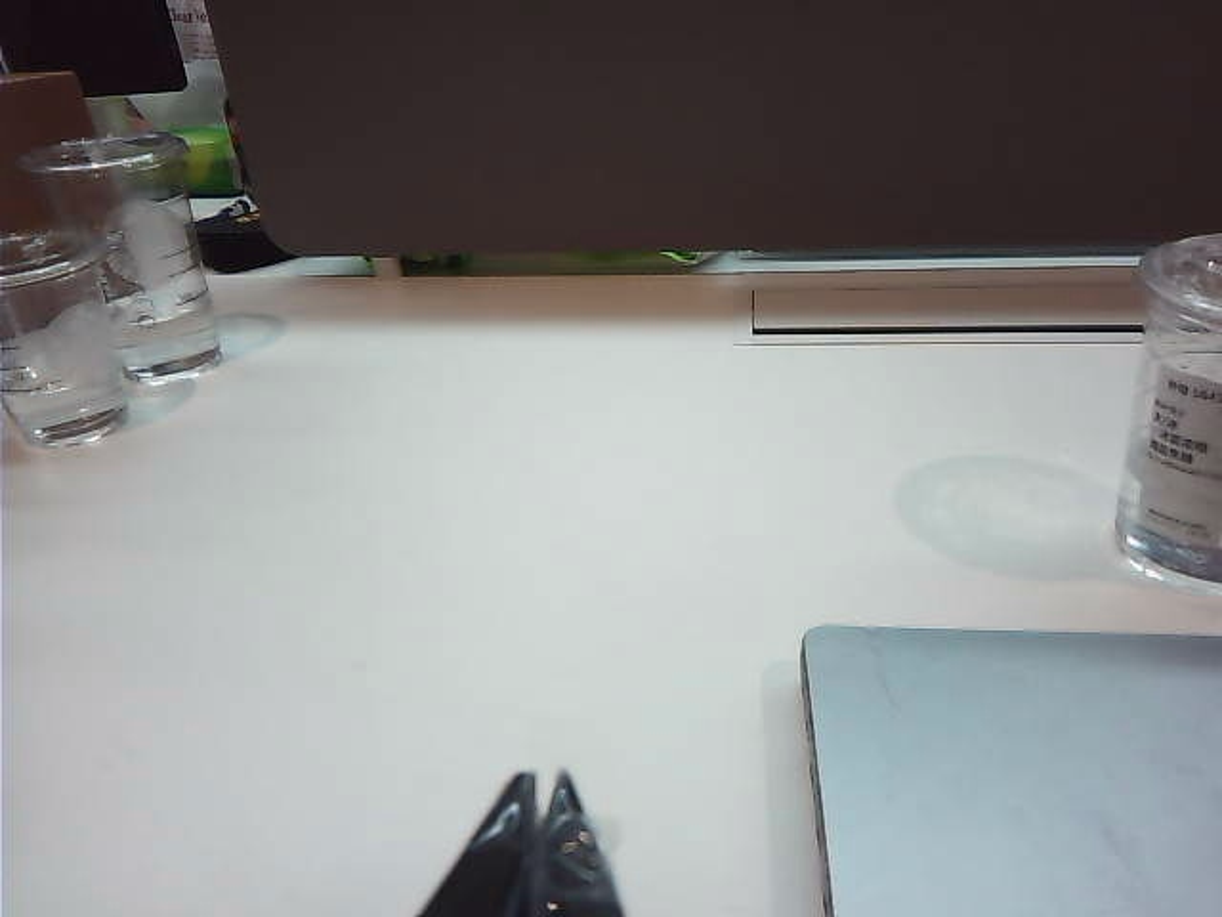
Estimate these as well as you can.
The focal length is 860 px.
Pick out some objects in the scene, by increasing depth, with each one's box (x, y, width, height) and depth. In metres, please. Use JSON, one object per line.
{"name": "silver laptop", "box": [802, 627, 420, 290], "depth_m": 0.249}
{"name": "clear plastic cup", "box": [1117, 235, 105, 350], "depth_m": 0.339}
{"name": "clear plastic cup", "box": [0, 231, 126, 216], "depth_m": 0.481}
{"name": "clear plastic cup", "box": [21, 134, 200, 248], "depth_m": 0.528}
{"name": "brown cardboard box", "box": [0, 73, 94, 158], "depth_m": 0.637}
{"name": "black monitor", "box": [208, 0, 1014, 254], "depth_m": 0.679}

